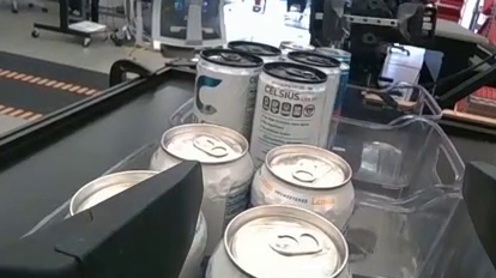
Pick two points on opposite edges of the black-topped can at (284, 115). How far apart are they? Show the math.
Physical span ≈ 5.3 cm
Endpoints: (255, 111), (322, 121)
Span in pixels = √((322 − 255)² + (121 − 111)²) = 68 px
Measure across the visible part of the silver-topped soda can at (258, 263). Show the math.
Physical span ≈ 5.7 cm
Endpoints: (209, 263), (346, 263)
Span in pixels = 346 − 209 = 137 px
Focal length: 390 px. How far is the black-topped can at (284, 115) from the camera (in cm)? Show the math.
Depth = focal length × physical span ÷ span in pixels = 390 × 5.3 ÷ 68 = 30.4 cm
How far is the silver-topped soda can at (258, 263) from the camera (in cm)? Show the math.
Depth = focal length × physical span ÷ span in pixels = 390 × 5.7 ÷ 137 = 16.2 cm
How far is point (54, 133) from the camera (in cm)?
49.7
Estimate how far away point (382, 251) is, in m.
0.36
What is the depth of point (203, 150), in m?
0.23
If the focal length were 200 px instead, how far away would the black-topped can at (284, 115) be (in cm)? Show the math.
Depth = focal length × physical span ÷ span in pixels = 200 × 5.3 ÷ 68 = 15.6 cm
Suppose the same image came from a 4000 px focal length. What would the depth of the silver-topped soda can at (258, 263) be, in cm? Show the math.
Depth = focal length × physical span ÷ span in pixels = 4000 × 5.7 ÷ 137 = 166.4 cm
